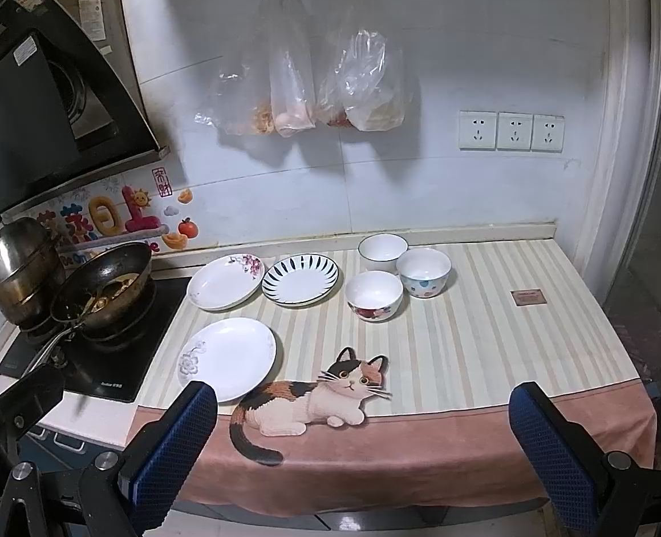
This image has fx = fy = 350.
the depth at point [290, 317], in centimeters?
About 73 centimeters.
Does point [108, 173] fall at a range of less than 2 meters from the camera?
Yes.
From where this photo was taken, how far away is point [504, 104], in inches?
About 25 inches.
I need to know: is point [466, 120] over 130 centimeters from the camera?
No.
